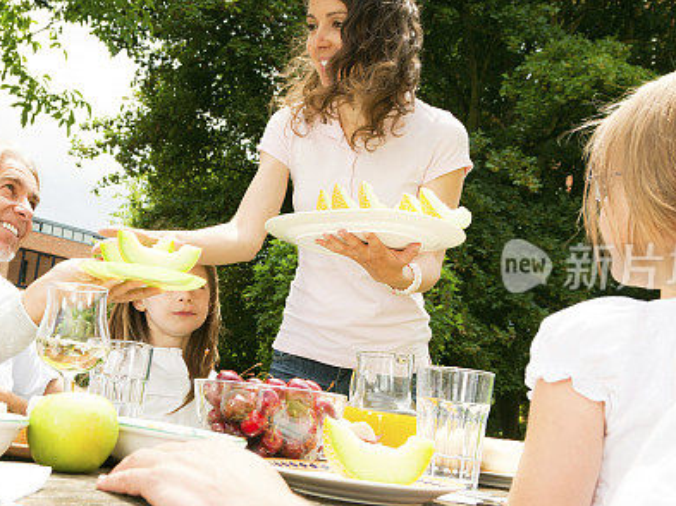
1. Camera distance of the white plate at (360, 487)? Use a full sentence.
Seen from the camera, the white plate at (360, 487) lies at a depth of 126 cm.
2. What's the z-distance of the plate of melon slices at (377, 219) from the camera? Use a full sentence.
In camera coordinates, the plate of melon slices at (377, 219) has a depth of 212 cm.
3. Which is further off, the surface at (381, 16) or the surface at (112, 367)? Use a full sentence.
From the camera's viewpoint, the farther of the surface at (381, 16) and the surface at (112, 367) is the surface at (381, 16).
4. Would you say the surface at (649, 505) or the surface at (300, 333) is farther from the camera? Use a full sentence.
Of the surface at (649, 505) and the surface at (300, 333), the one with the larger depth is the surface at (300, 333).
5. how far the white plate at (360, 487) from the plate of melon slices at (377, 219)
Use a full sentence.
In the real scene, the white plate at (360, 487) and the plate of melon slices at (377, 219) are separated by 93 cm, point to point.
